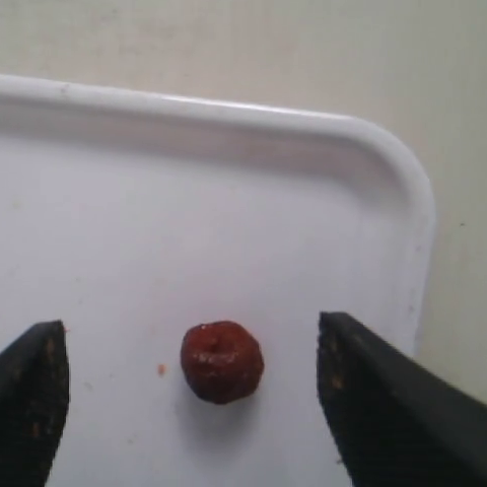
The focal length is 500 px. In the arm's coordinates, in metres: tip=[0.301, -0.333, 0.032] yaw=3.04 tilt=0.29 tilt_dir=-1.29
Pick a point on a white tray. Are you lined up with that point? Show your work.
White tray: at (136, 217)
Spot straight below the gripper: (202, 305)
Error right in the picture ~ -0.023 m
Error up in the picture ~ 0.028 m
Picture right, in the arm's axes = (cos(yaw), sin(yaw)) = (cos(3.04), sin(3.04)) = (-0.995, 0.101)
Picture up, in the arm's axes = (-sin(yaw), cos(yaw)) = (-0.101, -0.995)
Move = error right * picture right + error up * picture up = -0.023 * (-0.995, 0.101) + 0.028 * (-0.101, -0.995) = (0.020, -0.030) m
Goal = tip + move = (0.301, -0.333) + (0.020, -0.030) = (0.321, -0.363) m
Length of the move = sqrt(0.020**2 + (-0.030)**2) = 0.036 m
Lined up (within 0.02 m)? 0.036 >= 0.02, so no
